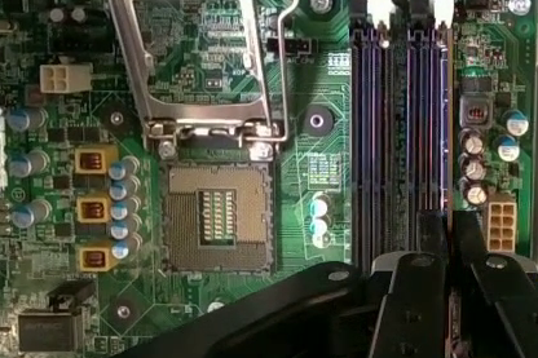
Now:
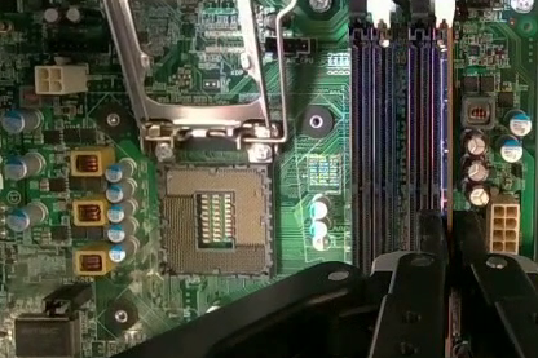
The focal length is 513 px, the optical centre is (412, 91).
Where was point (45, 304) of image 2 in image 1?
[49, 299]
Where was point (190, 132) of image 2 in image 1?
[193, 130]
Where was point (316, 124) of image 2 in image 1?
[316, 123]
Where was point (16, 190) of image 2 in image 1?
[20, 187]
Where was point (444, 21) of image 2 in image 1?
[443, 22]
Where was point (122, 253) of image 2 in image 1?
[125, 250]
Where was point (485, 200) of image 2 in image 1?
[483, 199]
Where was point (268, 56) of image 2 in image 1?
[269, 56]
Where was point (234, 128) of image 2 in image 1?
[236, 127]
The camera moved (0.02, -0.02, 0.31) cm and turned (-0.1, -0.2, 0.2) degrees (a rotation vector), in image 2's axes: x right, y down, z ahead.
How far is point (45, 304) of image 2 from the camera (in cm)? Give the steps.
In image 1: (49, 299)
Lens distortion: small
With the camera's turn undone = (49, 299) rotated by (0.1, 0.2, -0.2) degrees = (53, 299)
Shift in x = 53 − 45 = 8 px, too small to triangulate
Estimated depth ≈ 18.1 cm
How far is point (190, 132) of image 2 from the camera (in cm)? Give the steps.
In image 1: (193, 130)
Lens distortion: small
With the camera's turn undone = (193, 130) rotated by (0.1, 0.2, -0.2) degrees = (195, 130)
Shift in x = 195 − 190 = 5 px, too small to triangulate
Estimated depth ≈ 18.0 cm
